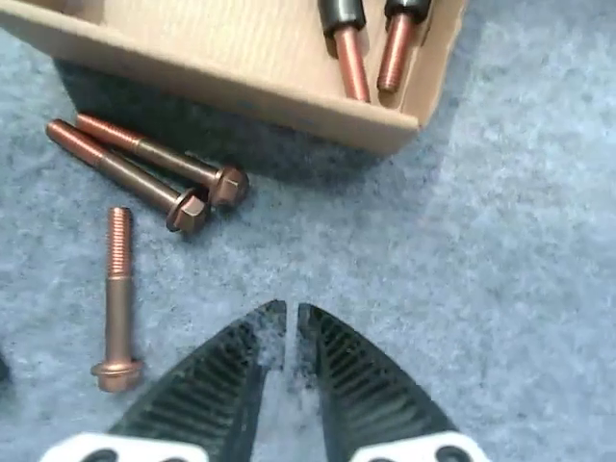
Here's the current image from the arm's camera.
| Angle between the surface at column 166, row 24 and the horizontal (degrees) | 0 |
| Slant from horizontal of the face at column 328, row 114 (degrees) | 89 |
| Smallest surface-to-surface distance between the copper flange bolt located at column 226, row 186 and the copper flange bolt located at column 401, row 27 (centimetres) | 6.4 |
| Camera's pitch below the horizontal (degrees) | 89 |
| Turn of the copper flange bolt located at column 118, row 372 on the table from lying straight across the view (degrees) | 86 |
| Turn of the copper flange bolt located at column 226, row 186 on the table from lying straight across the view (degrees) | 20 |
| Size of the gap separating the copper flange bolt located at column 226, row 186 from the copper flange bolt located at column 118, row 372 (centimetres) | 2.0 |
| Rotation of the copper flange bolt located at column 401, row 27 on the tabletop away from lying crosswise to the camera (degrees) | 78 |
